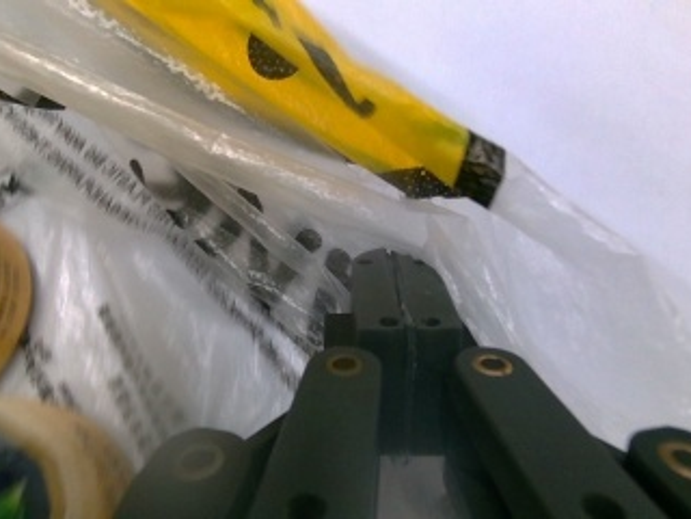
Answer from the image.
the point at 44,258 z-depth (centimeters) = 10.5
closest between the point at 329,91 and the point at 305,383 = point at 305,383
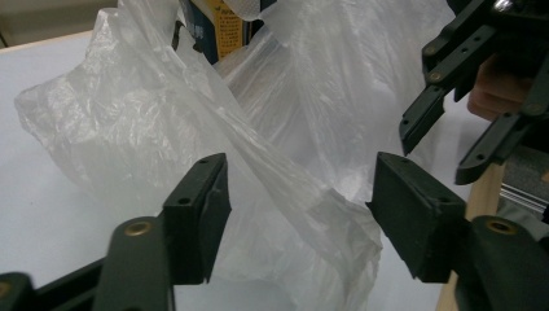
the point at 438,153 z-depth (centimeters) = 26.9
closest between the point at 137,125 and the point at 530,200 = point at 137,125
